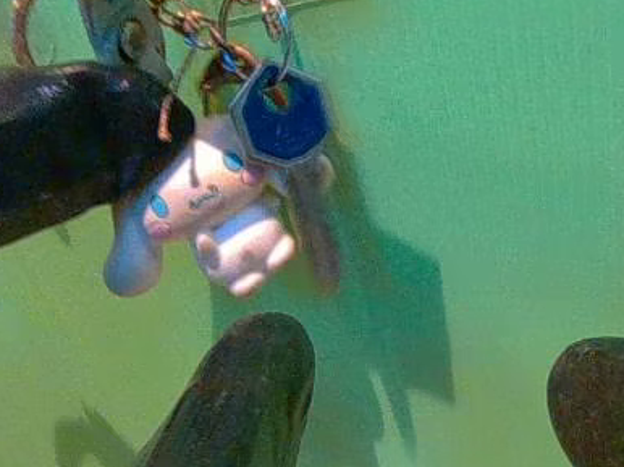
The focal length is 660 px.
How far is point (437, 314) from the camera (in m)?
0.172
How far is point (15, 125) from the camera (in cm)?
10.5
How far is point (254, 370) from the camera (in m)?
0.082
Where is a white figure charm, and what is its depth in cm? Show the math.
Position in the image: (214, 199)
Endpoints: (150, 185), (254, 288)
Size in the image = sqrt((254 - 150)**2 + (288 - 185)**2) = 146 px
True size ~ 3.0 cm
Distance from the camera = focal length * true size / size in the image = 660 * 3.0 / 146 = 13.6 cm
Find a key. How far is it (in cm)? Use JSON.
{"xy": [282, 118], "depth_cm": 12.9}
